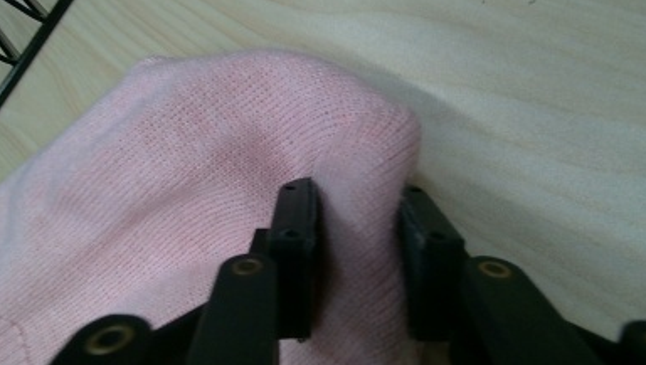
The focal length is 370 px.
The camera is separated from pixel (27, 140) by 0.193 m.
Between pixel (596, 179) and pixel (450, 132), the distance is 0.040 m.
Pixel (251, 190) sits 0.113 m from the camera.
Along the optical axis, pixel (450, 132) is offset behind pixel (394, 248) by 0.031 m.
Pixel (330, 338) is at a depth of 0.081 m.
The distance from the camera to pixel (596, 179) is 0.099 m.
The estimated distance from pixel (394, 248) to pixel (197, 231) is 0.069 m.
